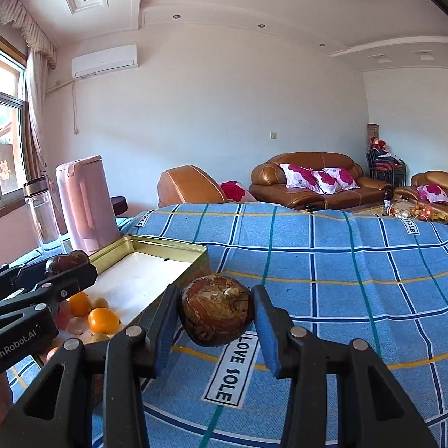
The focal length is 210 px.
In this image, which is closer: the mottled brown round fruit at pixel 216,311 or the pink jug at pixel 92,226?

the mottled brown round fruit

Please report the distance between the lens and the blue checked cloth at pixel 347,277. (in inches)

about 11.2 in

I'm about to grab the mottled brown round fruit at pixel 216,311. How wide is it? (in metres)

about 0.037 m

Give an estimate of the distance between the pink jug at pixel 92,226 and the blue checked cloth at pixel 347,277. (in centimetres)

about 50.7 cm

